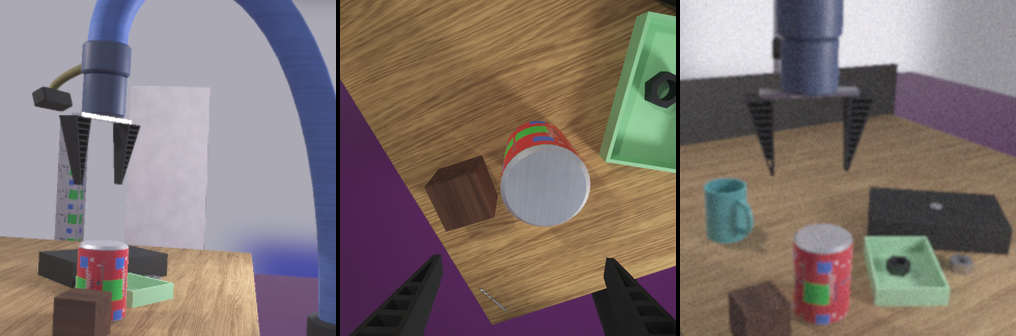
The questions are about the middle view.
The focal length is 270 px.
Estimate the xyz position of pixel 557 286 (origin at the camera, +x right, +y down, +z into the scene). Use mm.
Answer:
(71, 169, 392)

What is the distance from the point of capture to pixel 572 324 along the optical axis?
1407 mm

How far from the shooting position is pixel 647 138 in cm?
31.2

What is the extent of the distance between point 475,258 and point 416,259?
1.035 meters

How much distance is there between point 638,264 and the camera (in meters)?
0.375

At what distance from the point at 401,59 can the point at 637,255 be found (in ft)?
1.248

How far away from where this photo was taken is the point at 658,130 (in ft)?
1.010

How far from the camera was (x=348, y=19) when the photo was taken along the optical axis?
0.932ft

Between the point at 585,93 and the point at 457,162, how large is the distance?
16.9 centimetres

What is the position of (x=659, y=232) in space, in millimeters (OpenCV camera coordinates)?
(201, 86, 357)

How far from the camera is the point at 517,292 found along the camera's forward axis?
1.307 feet

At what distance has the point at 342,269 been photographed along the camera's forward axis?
132.9 cm

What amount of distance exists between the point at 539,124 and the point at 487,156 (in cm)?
7.8

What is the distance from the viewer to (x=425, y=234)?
49.07 inches

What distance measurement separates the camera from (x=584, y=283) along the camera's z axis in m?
0.390

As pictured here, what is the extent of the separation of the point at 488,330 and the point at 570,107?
4.797ft

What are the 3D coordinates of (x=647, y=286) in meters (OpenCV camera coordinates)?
(0.677, 0.572, 1.309)
